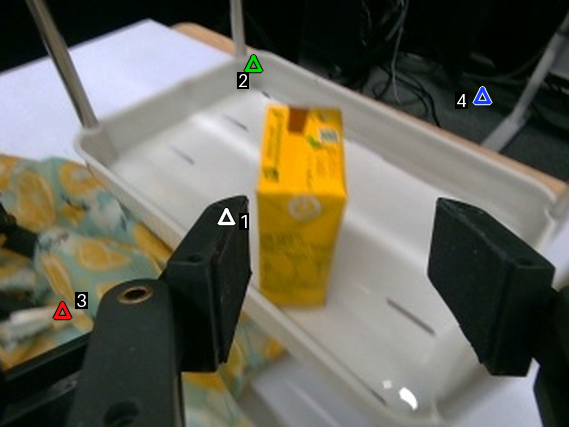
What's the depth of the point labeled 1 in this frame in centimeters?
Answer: 9.2 centimetres
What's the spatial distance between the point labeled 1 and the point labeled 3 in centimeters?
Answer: 21.4 centimetres
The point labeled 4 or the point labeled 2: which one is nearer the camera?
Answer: the point labeled 2
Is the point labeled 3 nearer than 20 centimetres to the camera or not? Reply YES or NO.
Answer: NO
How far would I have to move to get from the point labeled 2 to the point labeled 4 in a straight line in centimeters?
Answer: 164.0 centimetres
